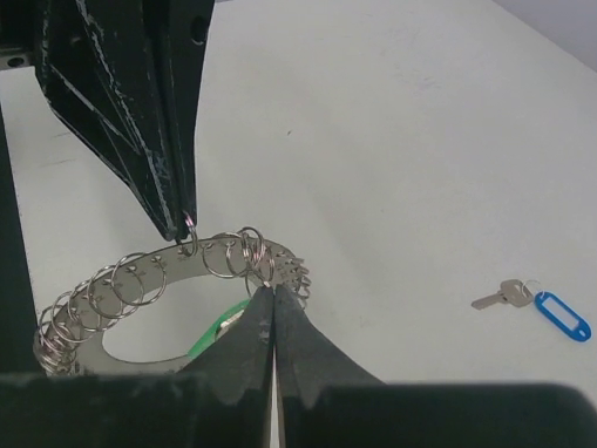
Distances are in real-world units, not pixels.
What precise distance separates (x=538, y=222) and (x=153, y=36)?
403mm

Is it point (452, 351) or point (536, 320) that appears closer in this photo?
point (452, 351)

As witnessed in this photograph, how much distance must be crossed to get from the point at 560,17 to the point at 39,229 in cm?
70.0

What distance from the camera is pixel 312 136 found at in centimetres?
49.2

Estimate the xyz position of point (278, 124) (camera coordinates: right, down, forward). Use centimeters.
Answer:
(-2.2, -10.7, 49.9)

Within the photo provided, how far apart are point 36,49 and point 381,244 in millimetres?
304

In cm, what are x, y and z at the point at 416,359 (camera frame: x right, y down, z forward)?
(8.8, 10.1, 34.1)

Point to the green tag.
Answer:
[214, 332]

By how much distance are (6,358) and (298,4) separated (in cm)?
59.1

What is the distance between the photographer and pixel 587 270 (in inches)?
16.10

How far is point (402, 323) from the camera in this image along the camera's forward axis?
14.14 inches

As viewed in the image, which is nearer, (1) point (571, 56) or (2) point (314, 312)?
(2) point (314, 312)

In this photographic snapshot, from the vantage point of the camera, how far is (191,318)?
1.134 feet

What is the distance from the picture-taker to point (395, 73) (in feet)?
1.910

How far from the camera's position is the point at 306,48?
23.71 inches

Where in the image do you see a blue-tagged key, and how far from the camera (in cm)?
(560, 314), 37.5 cm

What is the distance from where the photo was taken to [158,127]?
16.3 centimetres

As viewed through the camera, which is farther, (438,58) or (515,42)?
(515,42)

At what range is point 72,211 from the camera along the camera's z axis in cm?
40.1
